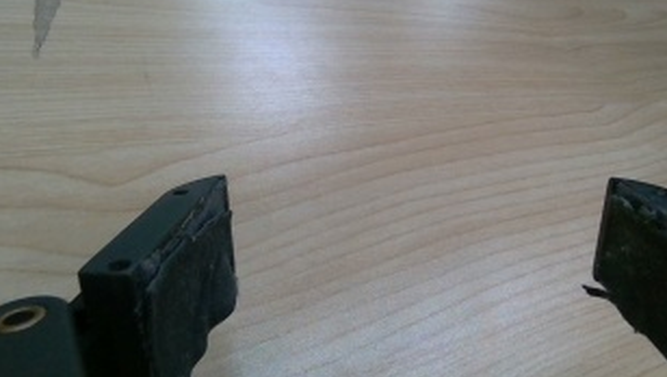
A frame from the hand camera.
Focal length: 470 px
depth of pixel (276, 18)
approx. 22.1 centimetres

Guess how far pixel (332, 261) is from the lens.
approx. 13.9 centimetres

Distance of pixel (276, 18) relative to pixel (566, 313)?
approx. 17.3 centimetres

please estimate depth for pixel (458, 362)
approx. 12.4 centimetres

